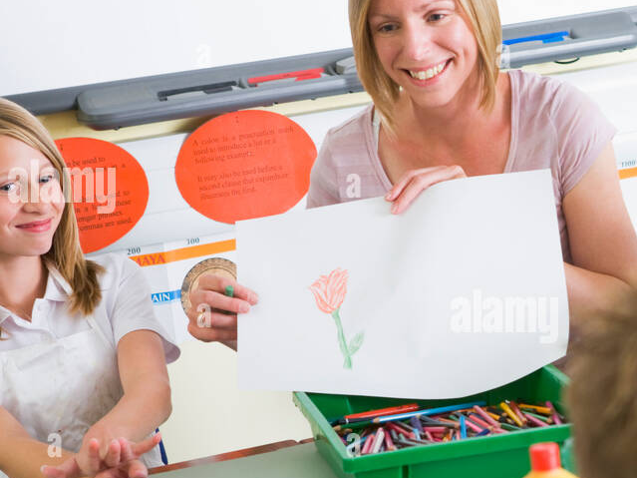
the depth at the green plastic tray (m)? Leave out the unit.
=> 1.88
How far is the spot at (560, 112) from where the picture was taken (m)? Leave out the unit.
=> 2.42
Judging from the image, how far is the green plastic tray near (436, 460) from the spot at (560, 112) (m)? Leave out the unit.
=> 0.71
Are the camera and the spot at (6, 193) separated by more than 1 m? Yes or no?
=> yes
